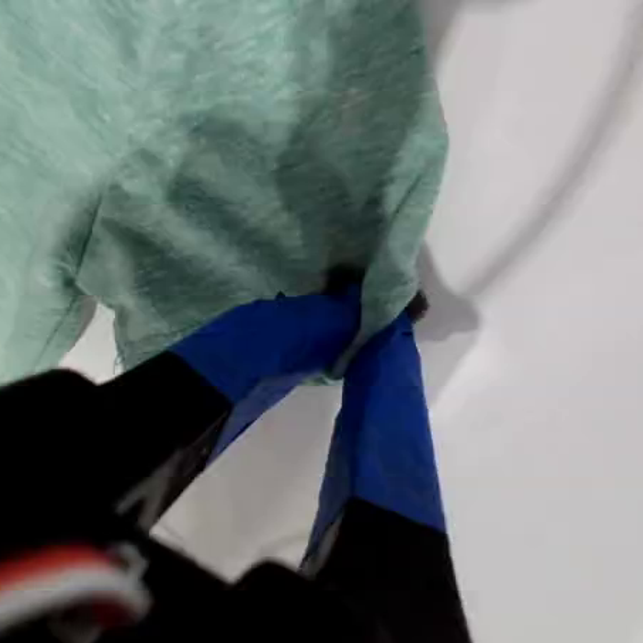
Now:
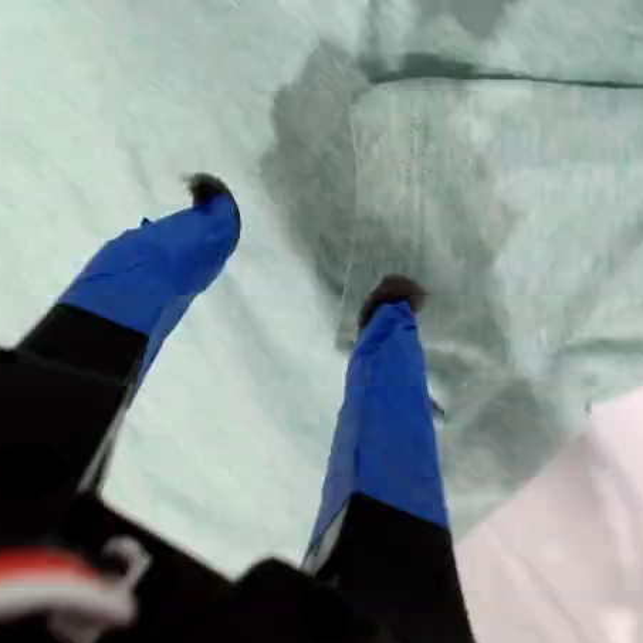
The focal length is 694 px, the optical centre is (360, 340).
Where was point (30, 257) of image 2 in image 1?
out of view
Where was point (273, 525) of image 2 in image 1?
out of view
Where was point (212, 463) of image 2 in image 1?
out of view
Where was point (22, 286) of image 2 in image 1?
out of view
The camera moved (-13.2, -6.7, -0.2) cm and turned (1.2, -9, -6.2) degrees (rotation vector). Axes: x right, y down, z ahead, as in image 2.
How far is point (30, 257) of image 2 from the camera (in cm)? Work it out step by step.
Same point in image 1: out of view, so can't triangulate
Depth by eye: about 28.2 cm
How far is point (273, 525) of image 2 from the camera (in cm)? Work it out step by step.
Same point in image 1: out of view, so can't triangulate
Depth by eye: about 29.6 cm
